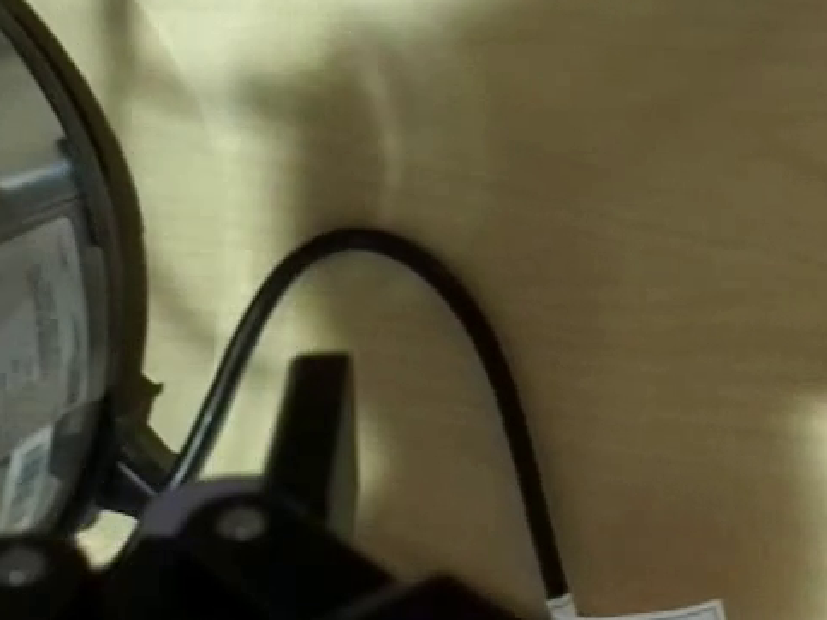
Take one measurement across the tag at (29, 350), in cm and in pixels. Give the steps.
Actual span ≈ 5.7 cm
Endpoints: (19, 237), (37, 431)
Span in the image = √((37 - 19)² + (431 - 237)²) = 195 px
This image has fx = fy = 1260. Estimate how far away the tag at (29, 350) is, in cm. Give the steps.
Distance from the camera = focal length × actual span / span in the image = 1260 × 5.7 / 195 = 36.8 cm
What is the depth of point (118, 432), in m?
0.415
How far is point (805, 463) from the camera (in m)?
0.394
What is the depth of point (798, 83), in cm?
36.5
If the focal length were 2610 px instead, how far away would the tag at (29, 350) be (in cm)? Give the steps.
Distance from the camera = focal length × actual span / span in the image = 2610 × 5.7 / 195 = 76.3 cm
